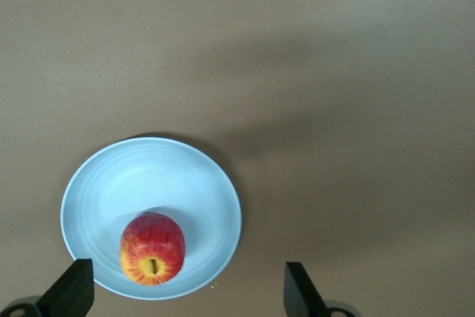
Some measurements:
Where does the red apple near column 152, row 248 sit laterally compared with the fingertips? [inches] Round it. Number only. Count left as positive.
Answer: 2
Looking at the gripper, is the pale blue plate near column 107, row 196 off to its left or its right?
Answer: left
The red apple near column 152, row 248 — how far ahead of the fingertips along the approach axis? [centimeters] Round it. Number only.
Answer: 15
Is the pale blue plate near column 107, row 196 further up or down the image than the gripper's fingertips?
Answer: up
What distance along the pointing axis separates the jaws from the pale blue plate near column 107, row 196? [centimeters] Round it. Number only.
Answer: 20
